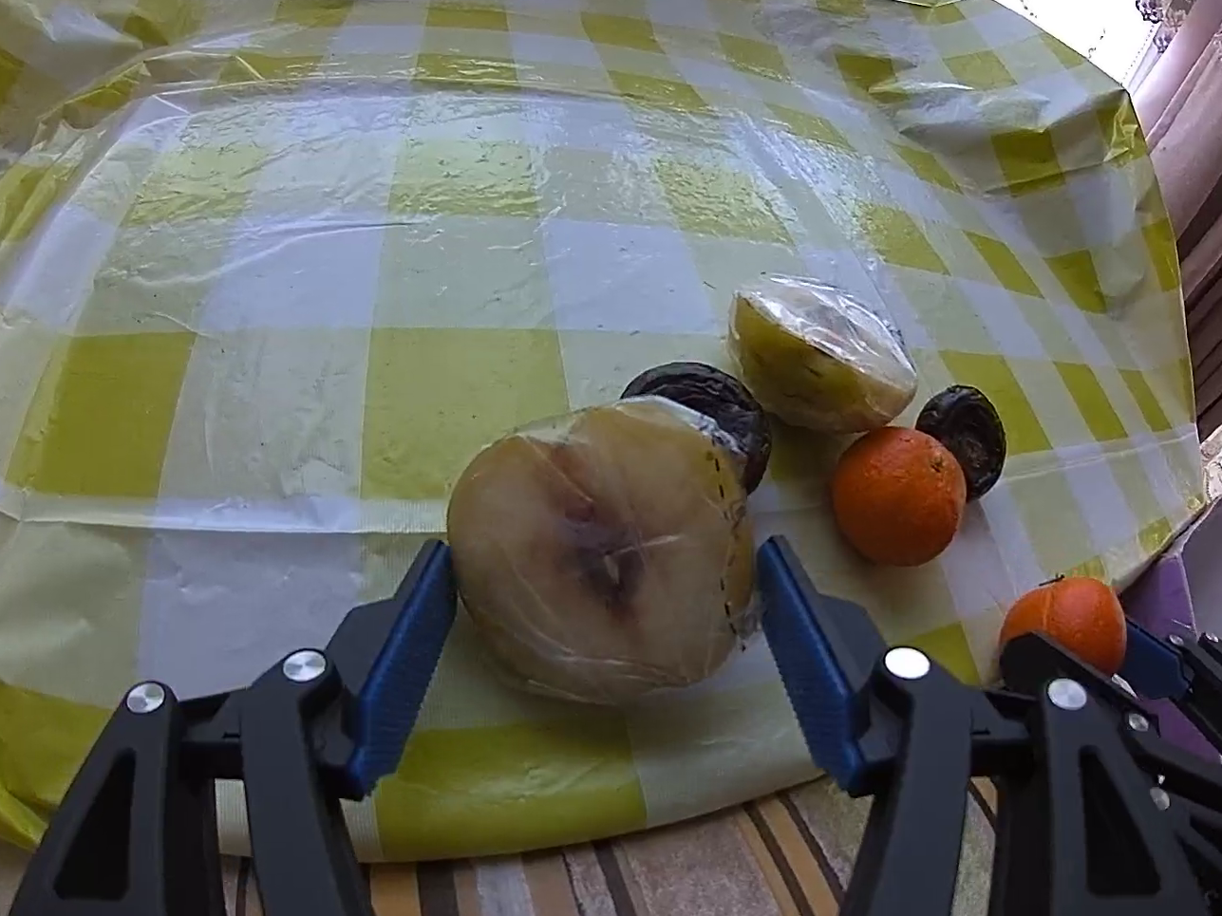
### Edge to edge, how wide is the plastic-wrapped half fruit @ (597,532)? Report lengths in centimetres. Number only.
5.9

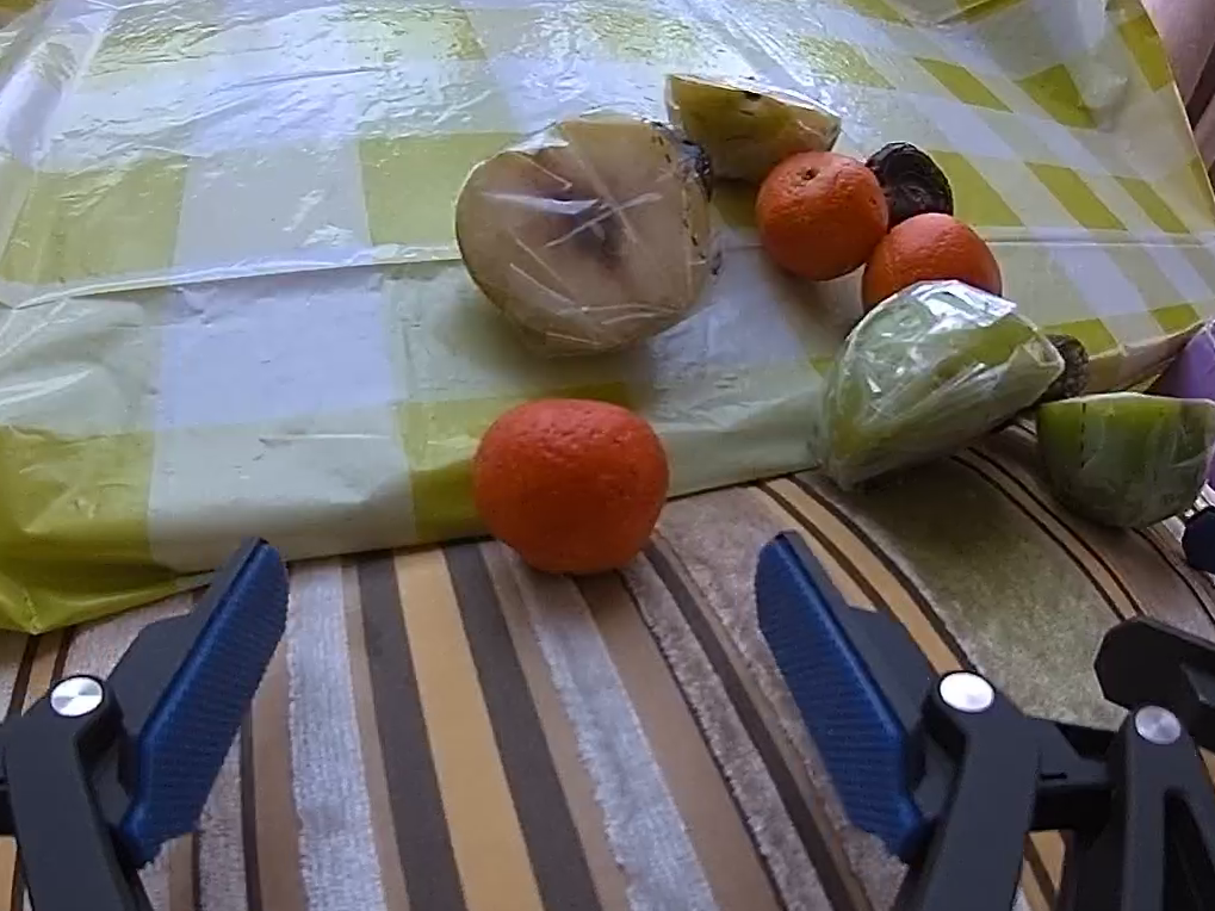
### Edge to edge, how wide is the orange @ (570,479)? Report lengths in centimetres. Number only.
3.6

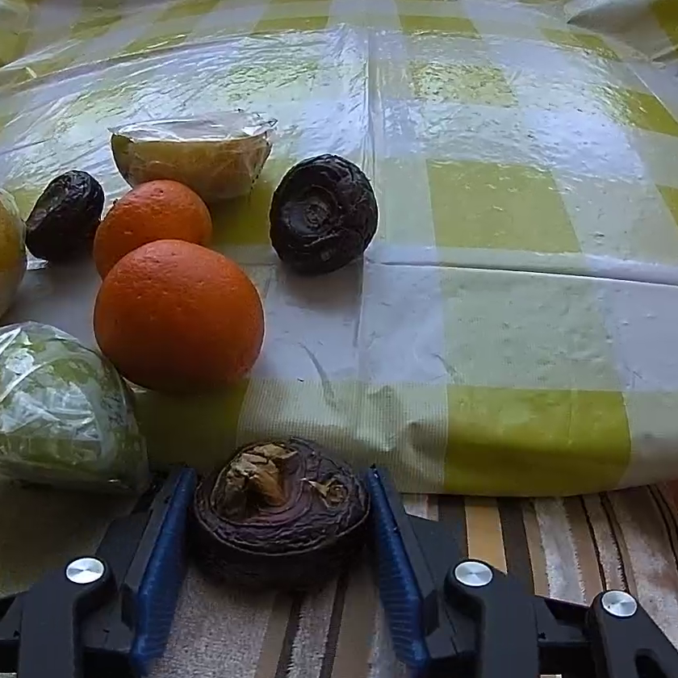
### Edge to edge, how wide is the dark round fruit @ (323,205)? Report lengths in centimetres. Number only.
3.5

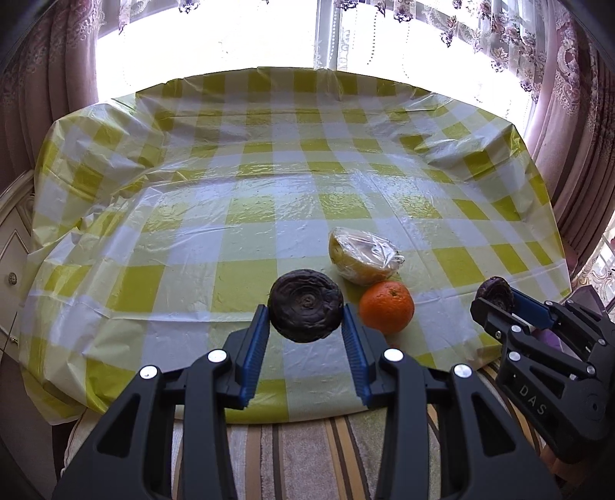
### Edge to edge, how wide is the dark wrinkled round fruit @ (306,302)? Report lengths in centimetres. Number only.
3.8

